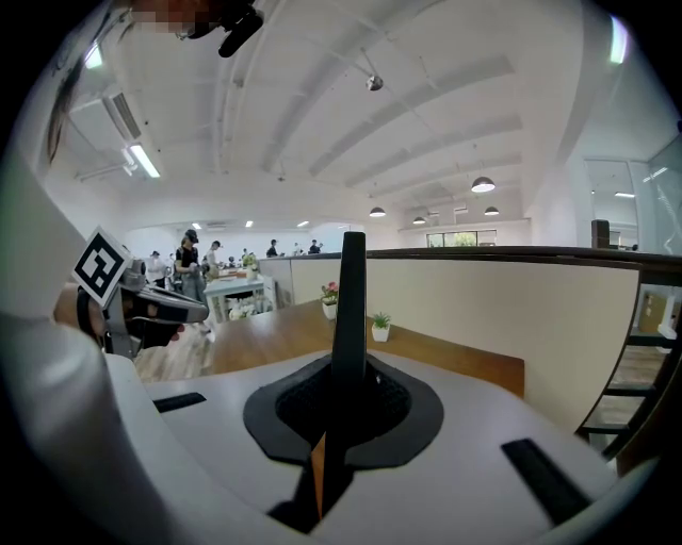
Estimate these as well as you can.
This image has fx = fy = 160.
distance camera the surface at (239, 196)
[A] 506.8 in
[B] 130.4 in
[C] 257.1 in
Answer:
[B]
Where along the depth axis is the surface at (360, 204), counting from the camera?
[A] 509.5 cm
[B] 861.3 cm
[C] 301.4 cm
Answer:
[A]
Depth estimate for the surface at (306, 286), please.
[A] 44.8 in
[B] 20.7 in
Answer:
[A]
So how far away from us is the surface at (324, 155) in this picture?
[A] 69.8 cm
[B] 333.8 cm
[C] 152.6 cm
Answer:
[B]
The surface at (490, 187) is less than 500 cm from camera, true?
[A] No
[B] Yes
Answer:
[B]
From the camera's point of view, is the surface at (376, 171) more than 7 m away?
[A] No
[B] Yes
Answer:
[A]
